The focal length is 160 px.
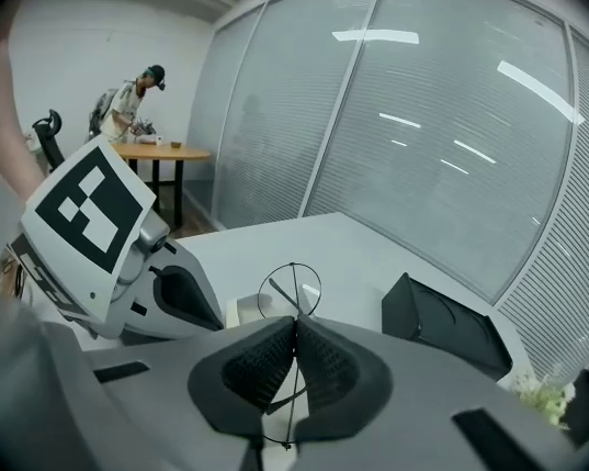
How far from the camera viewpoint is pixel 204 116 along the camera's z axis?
4.860 feet

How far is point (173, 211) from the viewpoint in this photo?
1644 millimetres

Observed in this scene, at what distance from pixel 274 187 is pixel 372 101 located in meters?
0.751

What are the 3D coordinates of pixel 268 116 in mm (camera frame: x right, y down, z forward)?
(-181, -814, 989)

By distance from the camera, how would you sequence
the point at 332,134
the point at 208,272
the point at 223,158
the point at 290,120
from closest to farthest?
the point at 208,272
the point at 332,134
the point at 290,120
the point at 223,158

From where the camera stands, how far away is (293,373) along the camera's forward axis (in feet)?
0.507

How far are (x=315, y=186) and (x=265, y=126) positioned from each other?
0.581 meters

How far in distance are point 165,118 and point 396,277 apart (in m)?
2.747

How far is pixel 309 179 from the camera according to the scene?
90.1cm

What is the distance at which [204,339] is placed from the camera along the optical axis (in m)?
0.063

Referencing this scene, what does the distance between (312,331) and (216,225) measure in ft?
5.768

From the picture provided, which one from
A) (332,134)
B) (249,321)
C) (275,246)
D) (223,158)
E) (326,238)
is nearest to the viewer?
(249,321)

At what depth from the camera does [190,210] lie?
5.954 ft

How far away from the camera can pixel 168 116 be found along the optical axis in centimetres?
154.1

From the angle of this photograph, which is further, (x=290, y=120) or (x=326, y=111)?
(x=290, y=120)

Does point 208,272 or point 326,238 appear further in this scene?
point 326,238

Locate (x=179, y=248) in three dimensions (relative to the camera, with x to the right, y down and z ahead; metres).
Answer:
(-0.116, 0.014, 0.148)

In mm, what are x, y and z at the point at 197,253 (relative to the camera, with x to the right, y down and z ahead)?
(-177, 33, 279)

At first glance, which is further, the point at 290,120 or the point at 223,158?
the point at 223,158

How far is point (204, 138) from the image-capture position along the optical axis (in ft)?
5.042

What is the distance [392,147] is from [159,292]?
2.855 ft

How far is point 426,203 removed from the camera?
1.934ft

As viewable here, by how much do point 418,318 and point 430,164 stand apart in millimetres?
688
